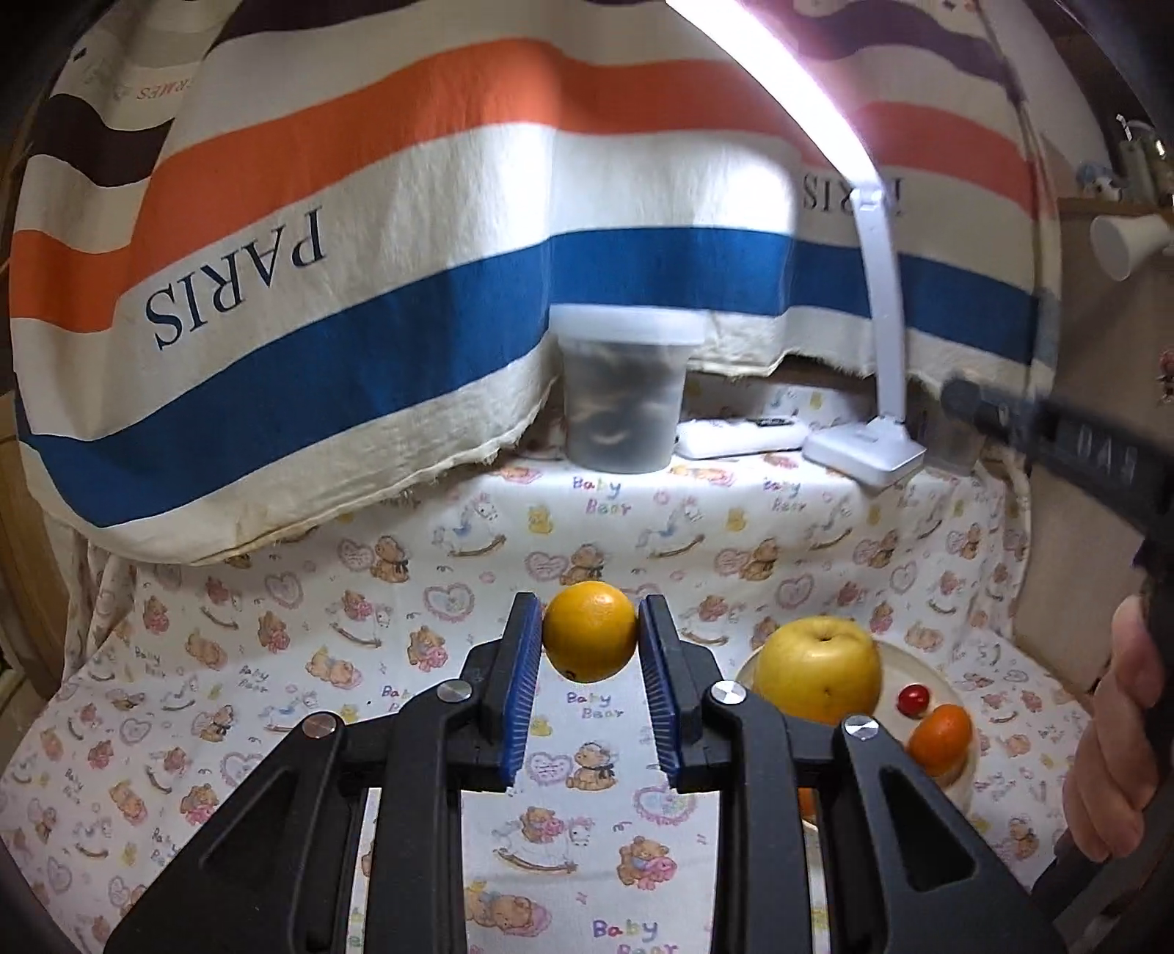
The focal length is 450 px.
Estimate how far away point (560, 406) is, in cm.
33.8
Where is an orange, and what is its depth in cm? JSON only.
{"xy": [588, 624], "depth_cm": 11.5}
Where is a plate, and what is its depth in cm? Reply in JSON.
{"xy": [902, 667], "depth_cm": 27.7}
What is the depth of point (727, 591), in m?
0.32
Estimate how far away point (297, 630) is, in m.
0.29
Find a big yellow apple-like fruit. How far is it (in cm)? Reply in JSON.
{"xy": [817, 667], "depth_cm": 21.7}
